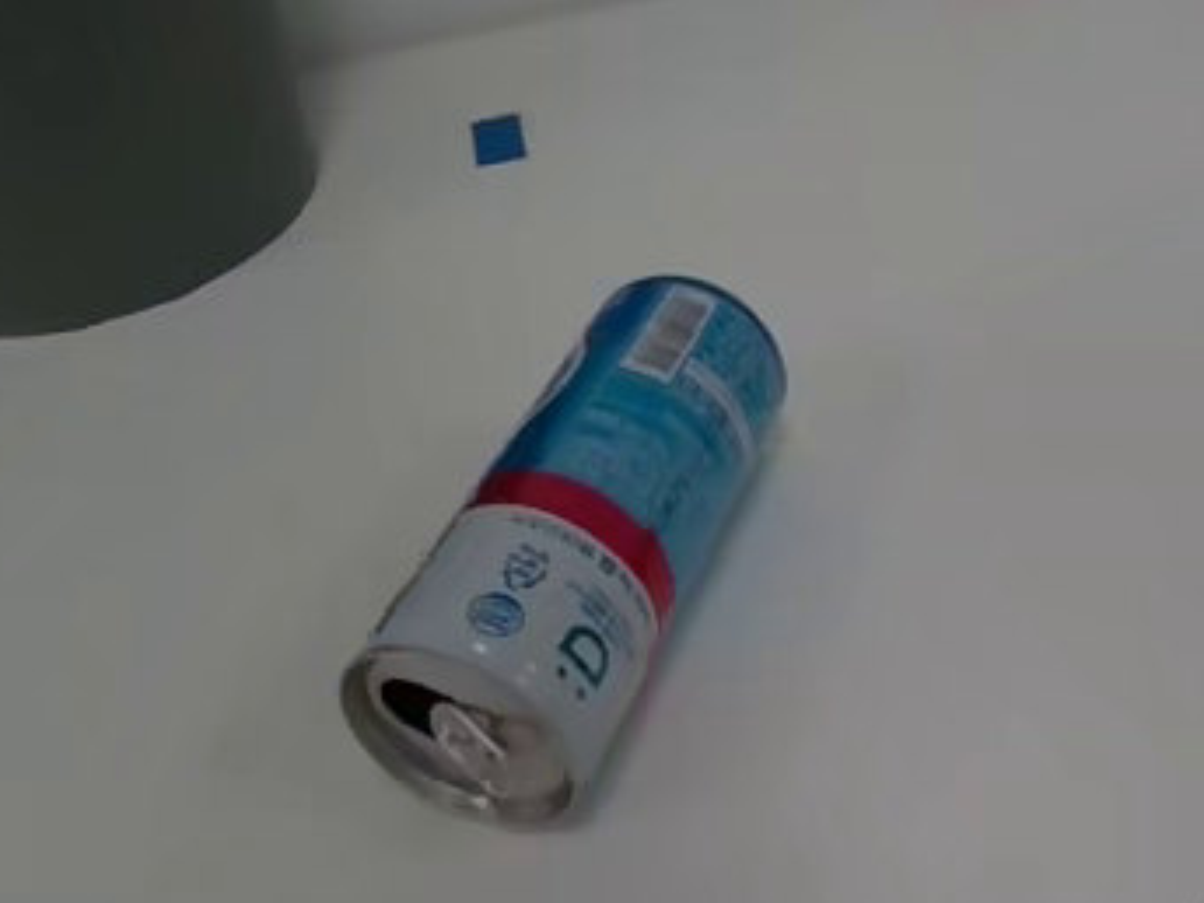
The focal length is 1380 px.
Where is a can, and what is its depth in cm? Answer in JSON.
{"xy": [512, 663], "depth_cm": 25.7}
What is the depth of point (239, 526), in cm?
36.7
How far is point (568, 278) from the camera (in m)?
0.438
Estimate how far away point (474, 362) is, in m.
0.411
